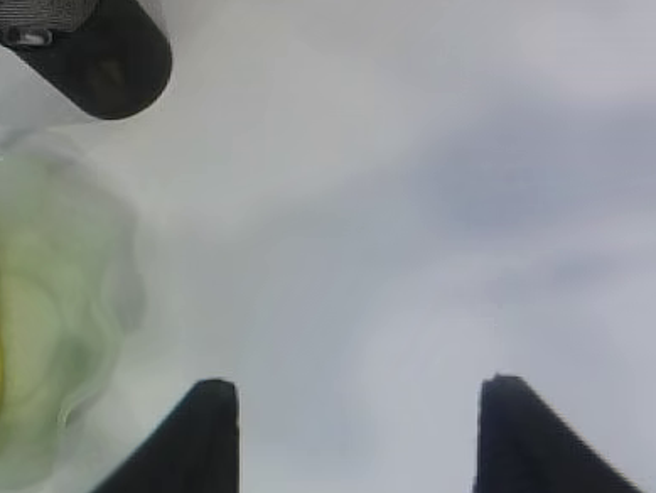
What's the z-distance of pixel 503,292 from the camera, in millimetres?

Approximately 491 millimetres.

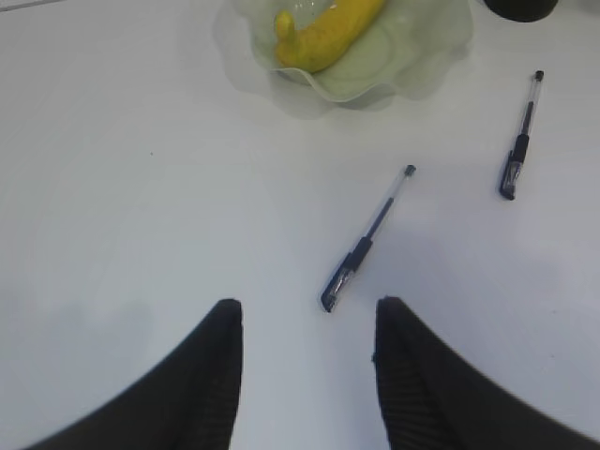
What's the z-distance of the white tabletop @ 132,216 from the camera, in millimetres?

Approximately 397 millimetres.

